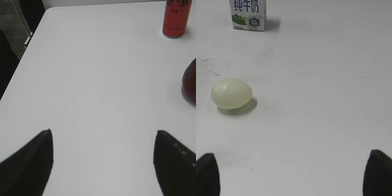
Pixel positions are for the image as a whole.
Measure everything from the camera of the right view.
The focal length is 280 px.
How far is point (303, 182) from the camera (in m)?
0.35
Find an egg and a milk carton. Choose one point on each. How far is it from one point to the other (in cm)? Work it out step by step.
Egg: at (231, 93), depth ~ 36.9 cm
Milk carton: at (248, 8), depth ~ 51.3 cm
Difference across the image ~ 16.6 cm
Depth difference = 51.3 - 36.9 = 14.4 cm
Total distance = sqrt(difference across the image**2 + depth difference**2) = sqrt(16.6**2 + 14.4**2) = 22.0 cm
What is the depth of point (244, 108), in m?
0.42
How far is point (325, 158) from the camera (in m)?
0.37
